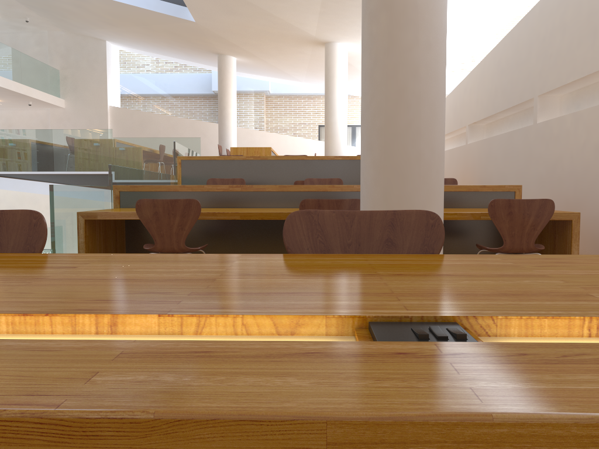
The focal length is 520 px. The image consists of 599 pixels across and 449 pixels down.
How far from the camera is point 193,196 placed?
4.07m

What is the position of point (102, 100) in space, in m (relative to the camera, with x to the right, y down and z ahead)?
(-5.22, -3.28, 13.71)

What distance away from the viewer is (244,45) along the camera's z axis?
1057cm

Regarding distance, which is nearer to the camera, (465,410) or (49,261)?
(465,410)

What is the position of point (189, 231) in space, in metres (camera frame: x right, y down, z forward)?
(-0.66, 0.04, 3.09)

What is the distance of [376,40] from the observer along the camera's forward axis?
8.28 feet

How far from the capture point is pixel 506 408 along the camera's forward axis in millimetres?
304

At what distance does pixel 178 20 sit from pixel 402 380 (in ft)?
33.4

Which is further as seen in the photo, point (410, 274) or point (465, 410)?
point (410, 274)

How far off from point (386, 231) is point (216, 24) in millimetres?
8914

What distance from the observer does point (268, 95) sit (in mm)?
13961

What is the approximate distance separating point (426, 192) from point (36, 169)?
29.1ft

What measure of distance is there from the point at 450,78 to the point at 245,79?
6.91 m

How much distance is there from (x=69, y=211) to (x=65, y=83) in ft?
39.5

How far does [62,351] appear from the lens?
41 centimetres

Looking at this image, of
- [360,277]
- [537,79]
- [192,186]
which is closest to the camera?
[360,277]

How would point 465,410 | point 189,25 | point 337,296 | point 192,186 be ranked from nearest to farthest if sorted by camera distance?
point 465,410 → point 337,296 → point 192,186 → point 189,25

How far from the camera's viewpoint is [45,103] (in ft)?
42.5

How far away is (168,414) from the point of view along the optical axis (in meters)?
0.30

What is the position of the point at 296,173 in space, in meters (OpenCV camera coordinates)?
(-0.03, -0.67, 6.86)

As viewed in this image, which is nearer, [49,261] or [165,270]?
[165,270]

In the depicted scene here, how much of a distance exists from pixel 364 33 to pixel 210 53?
10192 mm

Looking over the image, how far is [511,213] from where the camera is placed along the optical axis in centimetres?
306
